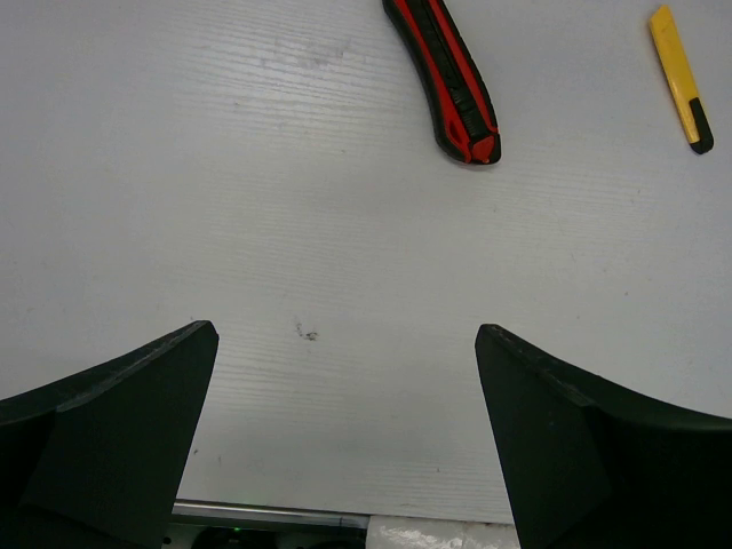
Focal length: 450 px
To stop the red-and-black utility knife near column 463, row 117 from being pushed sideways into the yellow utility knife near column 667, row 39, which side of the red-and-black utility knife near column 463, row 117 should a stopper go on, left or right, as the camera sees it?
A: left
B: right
B: right
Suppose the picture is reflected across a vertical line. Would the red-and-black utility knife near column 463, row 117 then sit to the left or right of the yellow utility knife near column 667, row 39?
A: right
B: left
A: right
